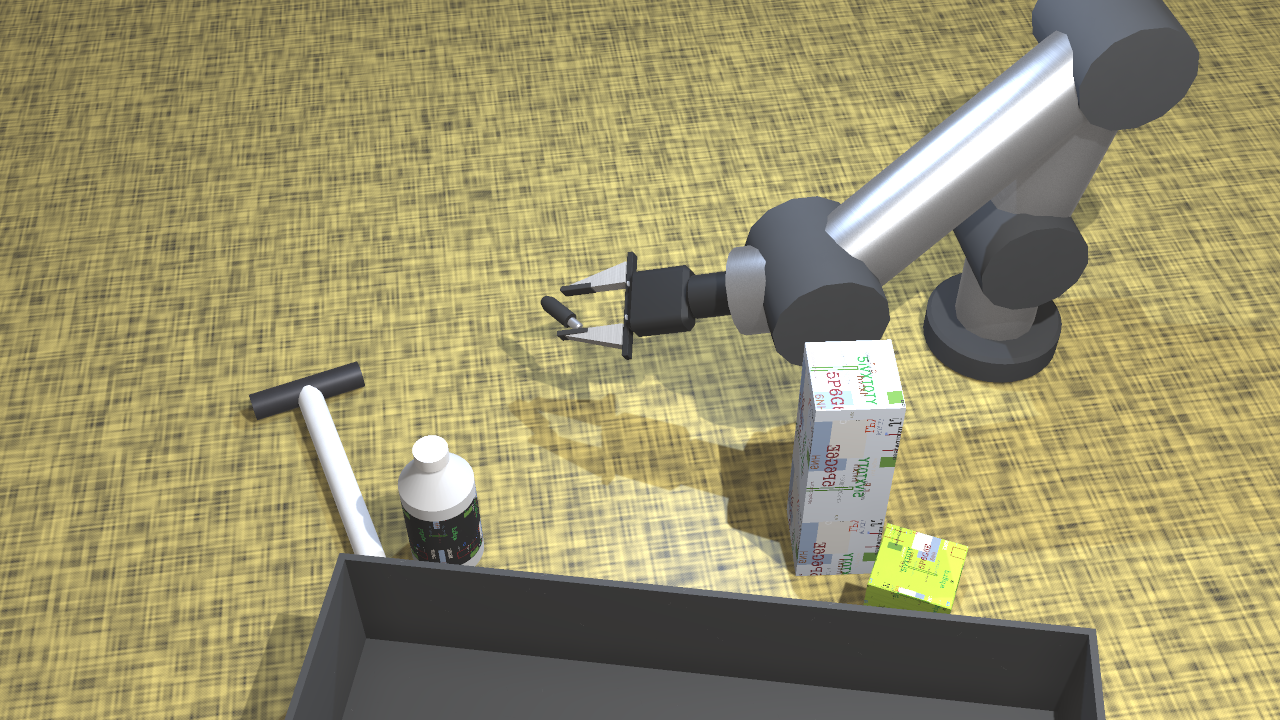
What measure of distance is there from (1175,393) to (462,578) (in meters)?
0.75

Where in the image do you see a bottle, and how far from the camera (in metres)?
[440, 505], 1.211 metres

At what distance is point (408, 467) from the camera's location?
4.021 ft

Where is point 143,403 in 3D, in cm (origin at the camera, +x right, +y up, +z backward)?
(-49.7, -4.4, -143.0)

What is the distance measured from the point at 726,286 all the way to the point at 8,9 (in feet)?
3.97

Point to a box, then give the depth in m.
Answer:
[843, 455], 1.158 m

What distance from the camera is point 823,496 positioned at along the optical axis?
47.12 inches

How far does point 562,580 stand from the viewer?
1136 millimetres

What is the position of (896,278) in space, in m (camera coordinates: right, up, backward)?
(0.278, 0.088, -1.545)

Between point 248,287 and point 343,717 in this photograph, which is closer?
point 343,717

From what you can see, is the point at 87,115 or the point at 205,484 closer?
the point at 205,484

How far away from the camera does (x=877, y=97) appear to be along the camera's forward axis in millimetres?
1768

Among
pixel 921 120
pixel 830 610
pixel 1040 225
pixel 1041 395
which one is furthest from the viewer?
pixel 921 120

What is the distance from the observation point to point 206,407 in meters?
1.43

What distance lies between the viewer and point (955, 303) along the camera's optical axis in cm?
146.8

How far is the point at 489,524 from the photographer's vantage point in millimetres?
1324

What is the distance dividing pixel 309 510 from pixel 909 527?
0.56 meters

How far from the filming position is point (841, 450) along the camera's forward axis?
1153 millimetres

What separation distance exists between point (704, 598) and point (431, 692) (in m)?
0.25
